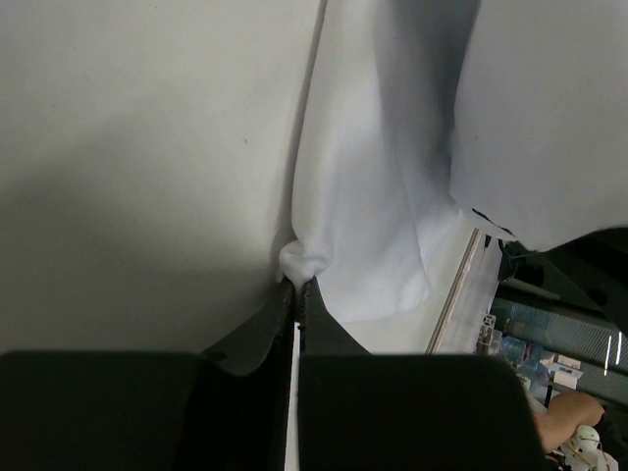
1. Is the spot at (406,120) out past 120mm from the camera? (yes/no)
Yes.
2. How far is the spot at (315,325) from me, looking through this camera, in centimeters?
The spot at (315,325) has a depth from the camera of 9.5cm.
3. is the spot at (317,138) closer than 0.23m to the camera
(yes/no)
Yes.
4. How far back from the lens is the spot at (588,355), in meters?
Seen from the camera, the spot at (588,355) lies at a depth of 4.045m.
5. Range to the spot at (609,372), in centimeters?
The z-distance from the camera to the spot at (609,372) is 400.5cm.
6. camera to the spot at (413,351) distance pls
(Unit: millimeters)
The range from the camera to the spot at (413,351) is 375mm.
